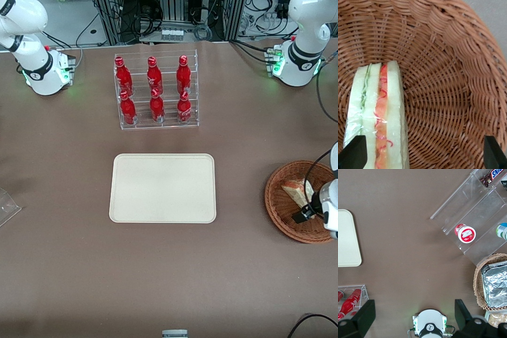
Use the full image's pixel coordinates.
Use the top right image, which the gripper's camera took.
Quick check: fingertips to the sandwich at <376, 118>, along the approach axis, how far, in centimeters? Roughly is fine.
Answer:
around 2 cm
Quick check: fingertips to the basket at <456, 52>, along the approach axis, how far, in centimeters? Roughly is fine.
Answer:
around 7 cm
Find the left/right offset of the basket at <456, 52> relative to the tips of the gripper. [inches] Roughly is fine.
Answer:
1 in to the right
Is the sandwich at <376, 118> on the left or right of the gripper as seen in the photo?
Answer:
left
